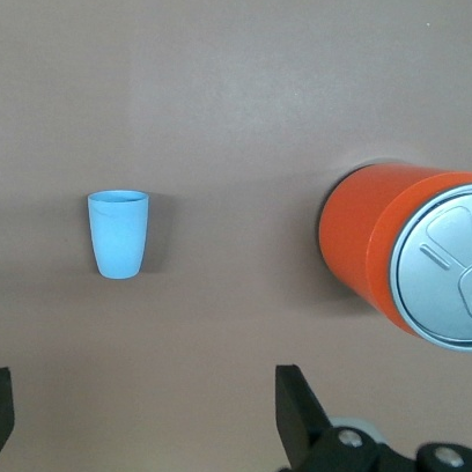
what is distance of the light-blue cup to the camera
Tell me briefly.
55.9 cm.

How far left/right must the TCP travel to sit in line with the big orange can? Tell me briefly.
Looks like 24.4 cm to the right.

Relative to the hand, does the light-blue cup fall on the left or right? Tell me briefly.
Going by the photo, left.

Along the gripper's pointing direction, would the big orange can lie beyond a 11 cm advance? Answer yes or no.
Yes.

